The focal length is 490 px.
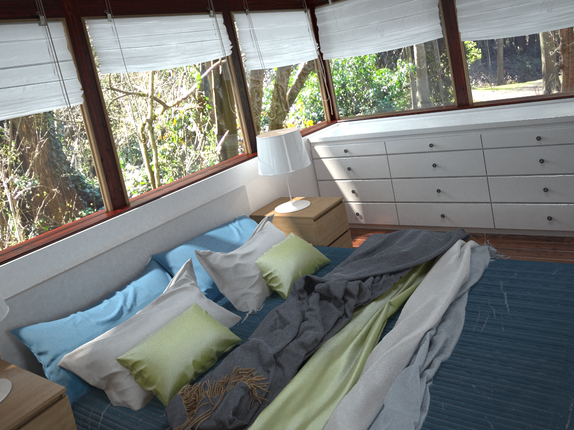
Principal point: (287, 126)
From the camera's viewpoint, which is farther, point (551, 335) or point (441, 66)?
point (441, 66)

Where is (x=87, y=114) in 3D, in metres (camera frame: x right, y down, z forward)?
(-1.19, -0.07, 2.92)

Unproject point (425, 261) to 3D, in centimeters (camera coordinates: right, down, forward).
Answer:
(74, 72, 262)

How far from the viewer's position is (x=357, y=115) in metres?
5.01

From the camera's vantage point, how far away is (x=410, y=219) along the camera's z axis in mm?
4123

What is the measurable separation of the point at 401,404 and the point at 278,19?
3.49m

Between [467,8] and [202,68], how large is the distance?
2.26 metres

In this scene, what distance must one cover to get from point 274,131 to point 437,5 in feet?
5.96

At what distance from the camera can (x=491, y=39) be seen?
4.13 meters

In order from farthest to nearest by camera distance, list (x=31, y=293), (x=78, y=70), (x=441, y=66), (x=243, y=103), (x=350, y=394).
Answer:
(x=441, y=66), (x=243, y=103), (x=78, y=70), (x=31, y=293), (x=350, y=394)

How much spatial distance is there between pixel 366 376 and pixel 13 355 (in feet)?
5.52

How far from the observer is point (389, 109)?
4.79 meters

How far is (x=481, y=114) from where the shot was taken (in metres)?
3.99

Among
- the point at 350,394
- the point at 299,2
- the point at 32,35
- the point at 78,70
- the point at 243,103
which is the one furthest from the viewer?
the point at 299,2

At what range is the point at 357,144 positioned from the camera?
4258 millimetres

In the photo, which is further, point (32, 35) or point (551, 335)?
point (32, 35)

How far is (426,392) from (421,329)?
0.36 meters

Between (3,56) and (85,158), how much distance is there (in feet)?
2.34

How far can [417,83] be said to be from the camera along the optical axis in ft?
15.0

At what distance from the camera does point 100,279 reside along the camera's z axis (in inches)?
107

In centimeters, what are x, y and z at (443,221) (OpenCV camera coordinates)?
(126, 77, 396)

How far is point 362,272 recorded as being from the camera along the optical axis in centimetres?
256

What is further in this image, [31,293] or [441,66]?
[441,66]
